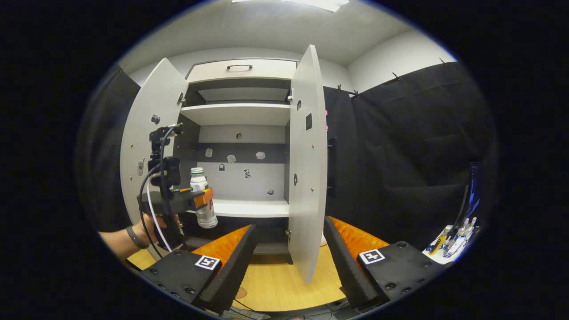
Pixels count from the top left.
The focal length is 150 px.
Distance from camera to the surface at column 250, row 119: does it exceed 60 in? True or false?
false
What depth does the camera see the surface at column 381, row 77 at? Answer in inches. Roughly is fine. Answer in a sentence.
The distance from the camera to the surface at column 381, row 77 is 41 in.
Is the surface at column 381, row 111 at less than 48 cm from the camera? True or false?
false
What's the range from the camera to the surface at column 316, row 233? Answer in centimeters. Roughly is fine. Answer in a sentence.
Seen from the camera, the surface at column 316, row 233 lies at a depth of 25 cm.
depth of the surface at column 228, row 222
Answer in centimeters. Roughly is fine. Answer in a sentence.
Along the camera's viewing axis, the surface at column 228, row 222 is 70 cm out.
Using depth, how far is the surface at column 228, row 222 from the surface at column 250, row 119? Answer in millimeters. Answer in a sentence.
The Euclidean distance from the surface at column 228, row 222 to the surface at column 250, row 119 measures 641 mm.
